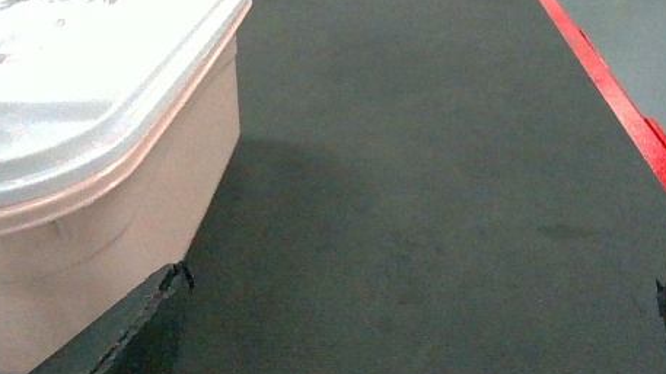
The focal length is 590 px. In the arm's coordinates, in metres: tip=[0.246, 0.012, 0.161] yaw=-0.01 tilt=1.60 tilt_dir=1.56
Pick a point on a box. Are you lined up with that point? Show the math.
Box: pixel (54, 224)
Spot straight below the gripper: below the image
Error right in the image: about -0.147 m
Error up in the image: about 0.126 m
Image right, in the arm's axes = (cos(yaw), sin(yaw)) = (cos(-0.01), sin(-0.01)) = (1.000, -0.010)
Image up, in the arm's axes = (-sin(yaw), cos(yaw)) = (0.010, 1.000)
Move = error right * image right + error up * image up = -0.147 * (1.000, -0.010) + 0.126 * (0.010, 1.000) = (-0.146, 0.127) m
Goal = tip + move = (0.246, 0.012) + (-0.146, 0.127) = (0.100, 0.139) m
Length of the move = sqrt((-0.146)^2 + 0.127^2) = 0.194 m
Lined up (within 0.02 m)? 0.194 >= 0.02, so no
